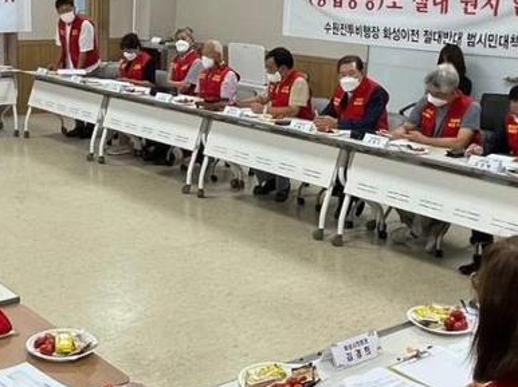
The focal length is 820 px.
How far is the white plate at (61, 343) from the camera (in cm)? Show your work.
Edges: (25, 344), (97, 344)
True size ~ 19.1 cm
Size in pixels = 97 - 25 = 72 px
Distance = focal length * true size / size in pixels = 820 * 19.1 / 72 = 217.5 cm
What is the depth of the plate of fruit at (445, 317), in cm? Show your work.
Edges: (407, 316), (476, 319)
True size ~ 20.8 cm
Size in pixels = sqrt((476 - 407)**2 + (319 - 316)**2) = 69 px
Distance = focal length * true size / size in pixels = 820 * 20.8 / 69 = 247.2 cm
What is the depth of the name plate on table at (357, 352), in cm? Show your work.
Edges: (330, 359), (379, 341)
True size ~ 14.3 cm
Size in pixels = sqrt((379 - 330)**2 + (359 - 341)**2) = 52 px
Distance = focal length * true size / size in pixels = 820 * 14.3 / 52 = 225.5 cm
